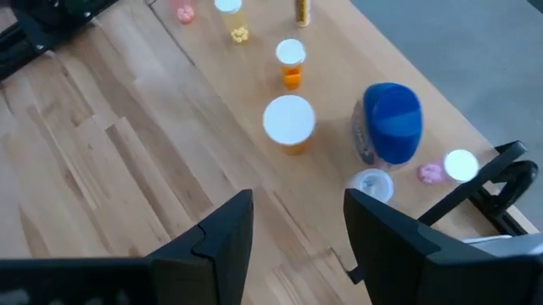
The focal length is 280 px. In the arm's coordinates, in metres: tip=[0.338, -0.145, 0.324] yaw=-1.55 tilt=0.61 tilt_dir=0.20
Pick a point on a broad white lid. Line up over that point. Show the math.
Broad white lid: pixel (461, 163)
Going straight down, the gripper lands at: (308, 212)
Offset right in the image ≈ 0.126 m
Offset up in the image ≈ 0.037 m
Image right, in the arm's axes = (cos(yaw), sin(yaw)) = (cos(-1.55), sin(-1.55)) = (0.021, -1.000)
Image up, in the arm's axes = (-sin(yaw), cos(yaw)) = (1.000, 0.021)
Move = offset right × image right + offset up × image up = 0.126 × (0.021, -1.000) + 0.037 × (1.000, 0.021) = (0.040, -0.125) m
Target = tip + move = (0.338, -0.145) + (0.040, -0.125) = (0.378, -0.270) m
Length of the move = √(0.040² + (-0.125)²) = 0.131 m
Already lined up (within 0.02 m)? 0.131 ≥ 0.02, so no
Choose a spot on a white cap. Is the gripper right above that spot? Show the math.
White cap: pixel (289, 121)
Going straight down, the gripper lands at: (308, 212)
Offset right in the image ≈ -0.013 m
Offset up in the image ≈ 0.076 m
Image right, in the arm's axes = (cos(yaw), sin(yaw)) = (cos(-1.55), sin(-1.55)) = (0.021, -1.000)
Image up, in the arm's axes = (-sin(yaw), cos(yaw)) = (1.000, 0.021)
Move = offset right × image right + offset up × image up = -0.013 × (0.021, -1.000) + 0.076 × (1.000, 0.021) = (0.076, 0.015) m
Target = tip + move = (0.338, -0.145) + (0.076, 0.015) = (0.414, -0.130) m
Length of the move = √(0.076² + 0.015²) = 0.077 m
Lined up (within 0.02 m)? 0.077 ≥ 0.02, so no
